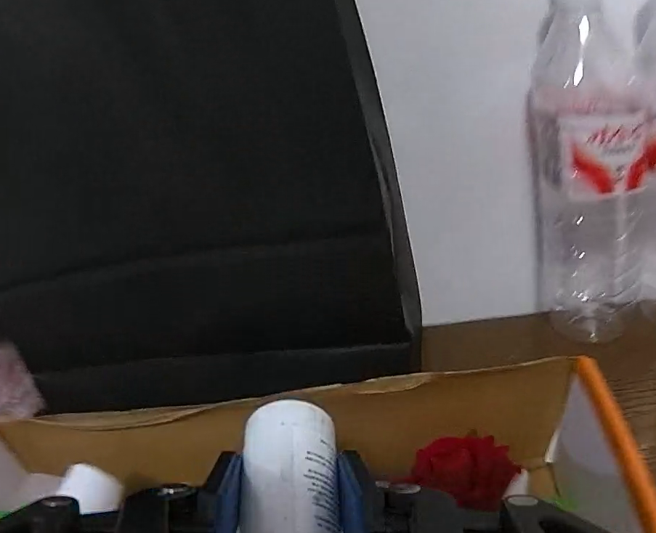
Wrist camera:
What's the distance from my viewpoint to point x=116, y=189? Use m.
roughly 0.25 m
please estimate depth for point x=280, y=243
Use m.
roughly 0.25 m
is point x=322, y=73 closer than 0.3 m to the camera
yep
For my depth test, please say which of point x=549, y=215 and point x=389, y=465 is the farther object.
point x=549, y=215
